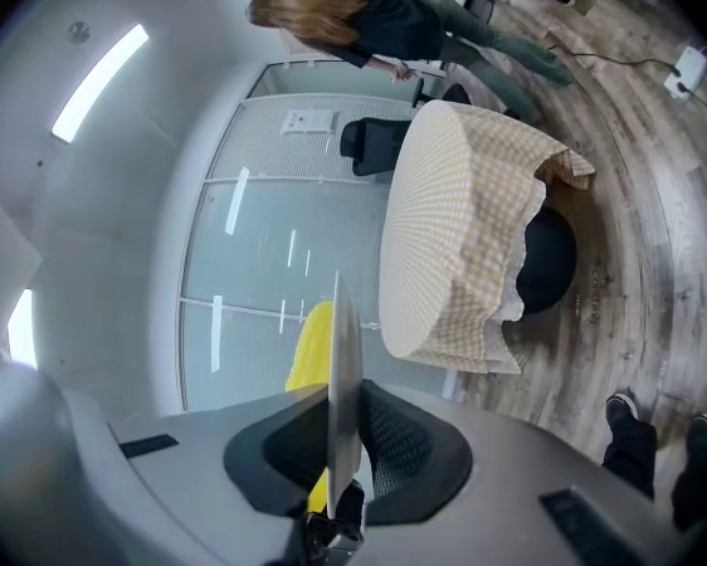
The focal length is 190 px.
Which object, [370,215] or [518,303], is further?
[370,215]

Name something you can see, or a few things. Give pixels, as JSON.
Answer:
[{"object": "plate", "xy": [340, 382]}, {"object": "corn", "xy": [311, 354]}]

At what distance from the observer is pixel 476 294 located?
1.033 feet

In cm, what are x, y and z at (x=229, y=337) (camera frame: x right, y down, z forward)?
(-96.5, 42.0, 128.7)

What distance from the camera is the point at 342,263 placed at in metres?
1.36

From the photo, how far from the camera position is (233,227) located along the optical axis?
1361mm

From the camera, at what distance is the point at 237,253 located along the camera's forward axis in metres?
1.34

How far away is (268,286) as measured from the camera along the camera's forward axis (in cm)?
133.1

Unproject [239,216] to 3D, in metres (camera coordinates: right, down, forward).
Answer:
(-0.921, -0.544, 1.369)

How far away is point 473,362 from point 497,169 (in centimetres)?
53.2

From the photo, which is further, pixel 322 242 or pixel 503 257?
pixel 322 242

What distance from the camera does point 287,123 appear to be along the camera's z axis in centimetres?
142.8

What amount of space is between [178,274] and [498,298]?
2.07 metres

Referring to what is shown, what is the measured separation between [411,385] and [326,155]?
1.95 meters

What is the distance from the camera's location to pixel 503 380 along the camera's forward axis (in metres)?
0.87

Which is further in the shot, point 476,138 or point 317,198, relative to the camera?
point 317,198

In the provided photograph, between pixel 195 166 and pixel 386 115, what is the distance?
1908mm

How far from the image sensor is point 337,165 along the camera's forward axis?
1410 mm
